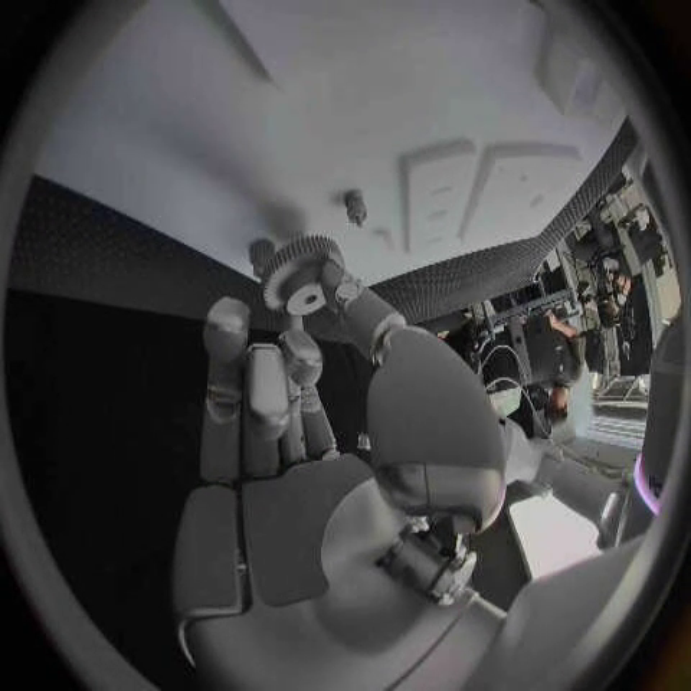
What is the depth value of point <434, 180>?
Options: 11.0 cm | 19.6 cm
11.0 cm
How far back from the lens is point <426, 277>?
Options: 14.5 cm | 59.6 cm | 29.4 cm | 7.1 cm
29.4 cm
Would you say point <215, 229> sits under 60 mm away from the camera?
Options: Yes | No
No
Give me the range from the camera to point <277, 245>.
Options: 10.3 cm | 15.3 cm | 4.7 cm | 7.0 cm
15.3 cm
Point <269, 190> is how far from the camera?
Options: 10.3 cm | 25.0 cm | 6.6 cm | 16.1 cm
10.3 cm
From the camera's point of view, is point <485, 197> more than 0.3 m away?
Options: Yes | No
No
